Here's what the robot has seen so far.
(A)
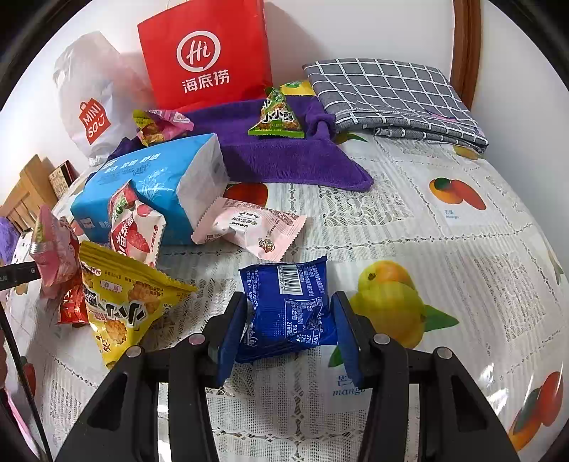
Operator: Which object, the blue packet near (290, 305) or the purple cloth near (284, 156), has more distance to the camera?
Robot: the purple cloth
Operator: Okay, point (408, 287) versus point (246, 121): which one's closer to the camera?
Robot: point (408, 287)
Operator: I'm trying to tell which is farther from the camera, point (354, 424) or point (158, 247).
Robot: point (158, 247)
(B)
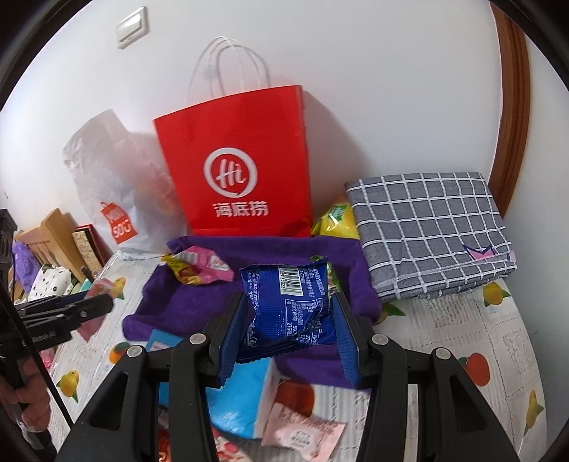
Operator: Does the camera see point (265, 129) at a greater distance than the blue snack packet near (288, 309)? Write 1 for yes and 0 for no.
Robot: 1
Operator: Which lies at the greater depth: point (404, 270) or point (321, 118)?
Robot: point (321, 118)
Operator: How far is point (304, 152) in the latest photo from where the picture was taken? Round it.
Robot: approximately 0.29 meters
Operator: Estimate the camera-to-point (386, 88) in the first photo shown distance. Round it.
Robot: approximately 0.31 meters
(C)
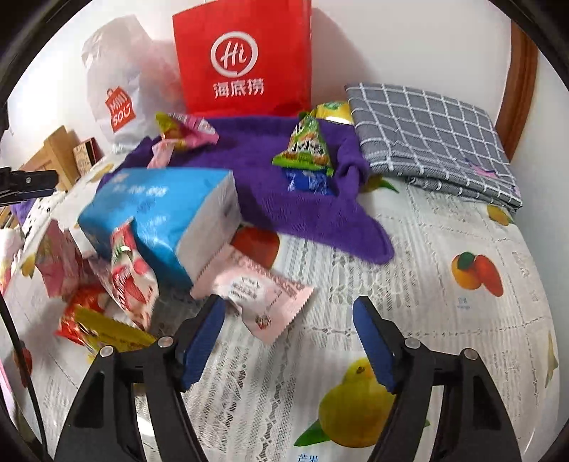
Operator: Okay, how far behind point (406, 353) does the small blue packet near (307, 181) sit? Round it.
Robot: approximately 0.14 meters
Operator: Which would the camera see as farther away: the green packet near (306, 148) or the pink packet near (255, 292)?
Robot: the green packet
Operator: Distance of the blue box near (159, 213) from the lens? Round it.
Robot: approximately 0.13 meters
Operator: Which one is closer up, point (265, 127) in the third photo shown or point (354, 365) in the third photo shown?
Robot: point (354, 365) in the third photo shown
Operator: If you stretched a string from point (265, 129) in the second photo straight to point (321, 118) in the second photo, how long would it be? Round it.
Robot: approximately 0.14 meters
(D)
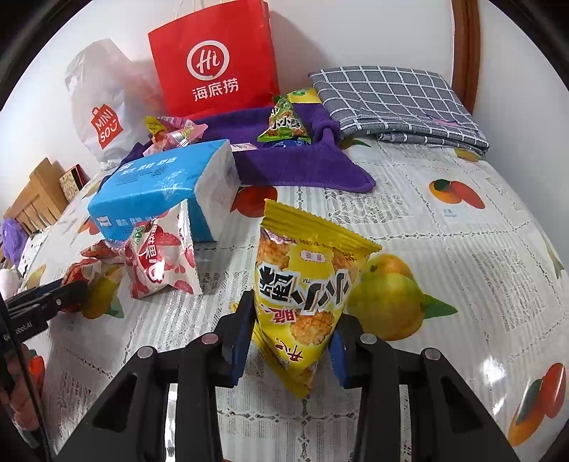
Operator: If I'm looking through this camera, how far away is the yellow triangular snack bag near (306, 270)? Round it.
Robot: approximately 0.08 meters
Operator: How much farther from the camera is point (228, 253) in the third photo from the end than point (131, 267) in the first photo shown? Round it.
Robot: 0.30 meters
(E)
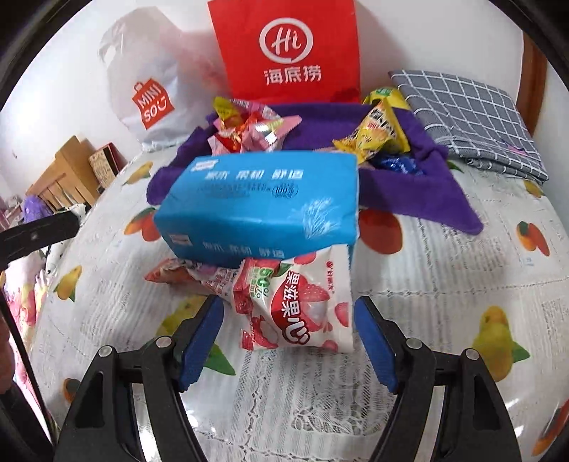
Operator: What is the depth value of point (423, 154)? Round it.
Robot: approximately 0.21 meters
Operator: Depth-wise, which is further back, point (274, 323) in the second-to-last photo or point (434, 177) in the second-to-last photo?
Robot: point (434, 177) in the second-to-last photo
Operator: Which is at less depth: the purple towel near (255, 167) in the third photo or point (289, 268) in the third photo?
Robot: point (289, 268) in the third photo
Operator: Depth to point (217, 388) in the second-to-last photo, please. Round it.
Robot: approximately 0.10 meters
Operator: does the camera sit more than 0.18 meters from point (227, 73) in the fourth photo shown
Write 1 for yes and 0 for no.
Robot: 1
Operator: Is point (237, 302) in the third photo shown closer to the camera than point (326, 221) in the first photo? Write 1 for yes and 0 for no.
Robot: 1
